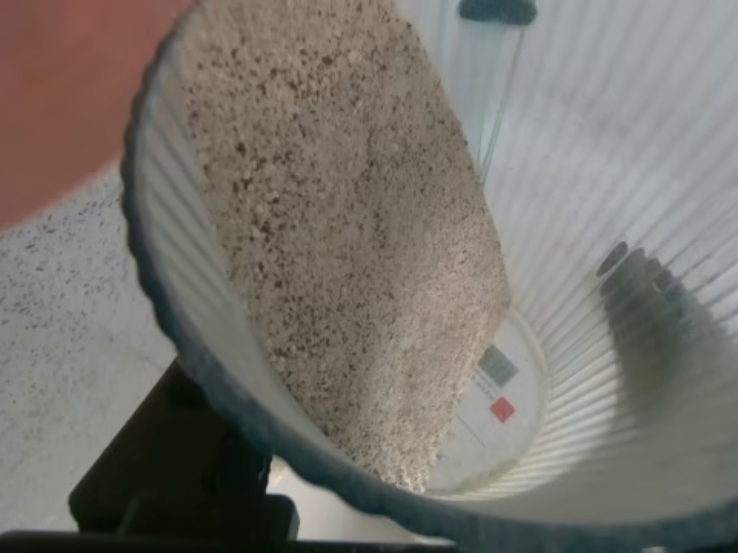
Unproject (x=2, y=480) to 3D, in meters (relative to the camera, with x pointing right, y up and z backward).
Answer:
(-0.240, -0.134, -0.346)

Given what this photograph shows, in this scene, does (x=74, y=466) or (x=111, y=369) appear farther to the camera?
(x=74, y=466)

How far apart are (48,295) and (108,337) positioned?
9.5cm

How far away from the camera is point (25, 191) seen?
10.5cm

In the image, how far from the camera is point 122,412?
1.537ft

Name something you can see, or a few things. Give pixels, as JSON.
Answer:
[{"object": "powder", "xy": [339, 263]}]

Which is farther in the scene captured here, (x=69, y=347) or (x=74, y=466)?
(x=74, y=466)

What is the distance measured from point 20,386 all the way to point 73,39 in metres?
0.247

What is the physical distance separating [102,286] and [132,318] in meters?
0.070

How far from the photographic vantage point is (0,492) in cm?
35.5

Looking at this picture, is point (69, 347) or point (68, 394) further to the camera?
point (68, 394)

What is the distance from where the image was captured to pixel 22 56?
11.1 cm

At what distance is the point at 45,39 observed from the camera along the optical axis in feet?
0.372

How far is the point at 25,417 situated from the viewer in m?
0.320

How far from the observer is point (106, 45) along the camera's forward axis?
4.64 inches

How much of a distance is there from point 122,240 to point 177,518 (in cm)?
25.7

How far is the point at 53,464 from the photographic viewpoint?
40.1 centimetres

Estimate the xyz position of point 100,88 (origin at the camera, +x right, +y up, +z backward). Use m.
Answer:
(-0.060, 0.042, -0.116)
